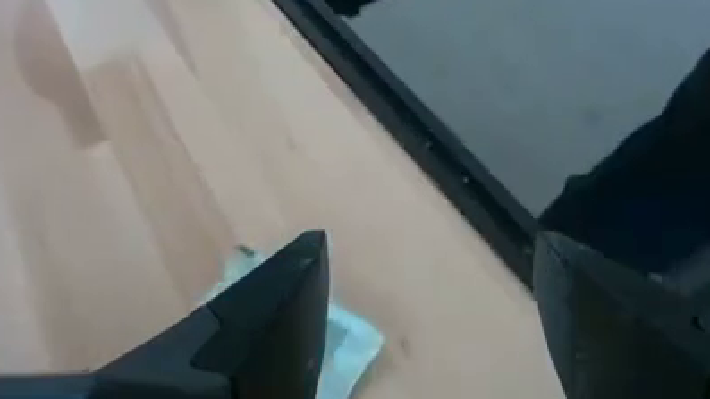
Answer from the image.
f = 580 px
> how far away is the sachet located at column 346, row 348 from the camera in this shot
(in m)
0.179
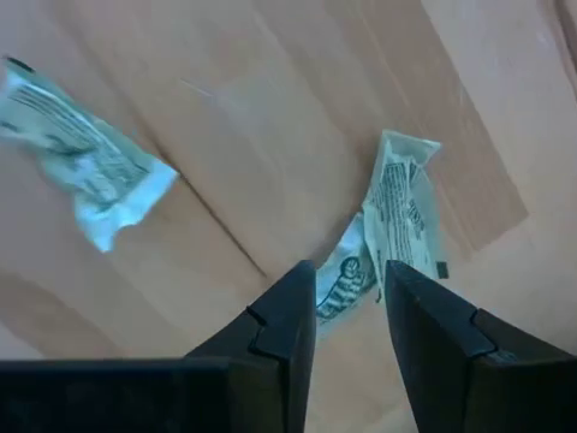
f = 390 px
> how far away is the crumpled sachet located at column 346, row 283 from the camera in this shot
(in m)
0.142
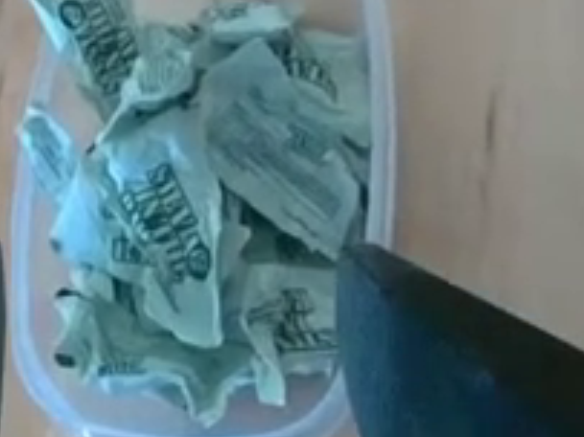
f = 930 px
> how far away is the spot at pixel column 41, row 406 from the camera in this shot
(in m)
0.279
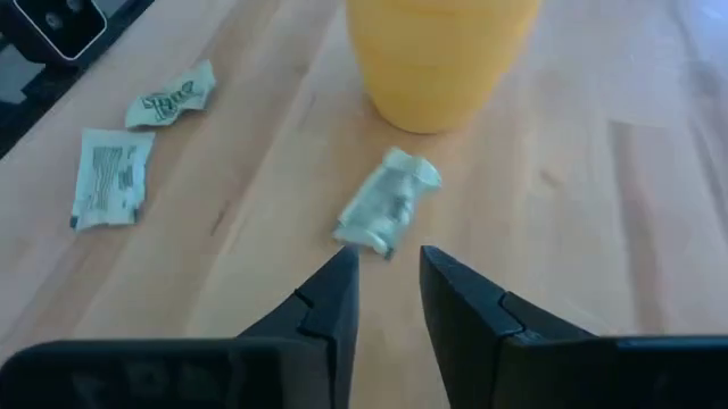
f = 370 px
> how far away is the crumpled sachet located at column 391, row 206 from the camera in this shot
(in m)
0.170
